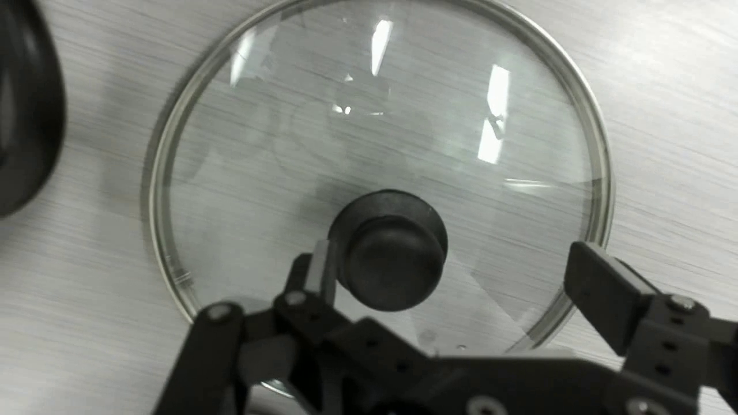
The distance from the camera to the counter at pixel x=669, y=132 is 22.7 cm.
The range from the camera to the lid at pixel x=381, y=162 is 22.8 cm.
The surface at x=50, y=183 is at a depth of 22.8 cm.
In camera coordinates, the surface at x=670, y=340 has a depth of 9.3 cm.
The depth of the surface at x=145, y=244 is 24.0 cm.
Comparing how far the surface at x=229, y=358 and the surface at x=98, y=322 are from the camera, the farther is the surface at x=98, y=322.
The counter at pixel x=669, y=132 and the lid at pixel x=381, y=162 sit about 15.5 cm from each other.
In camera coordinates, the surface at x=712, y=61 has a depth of 21.6 cm.
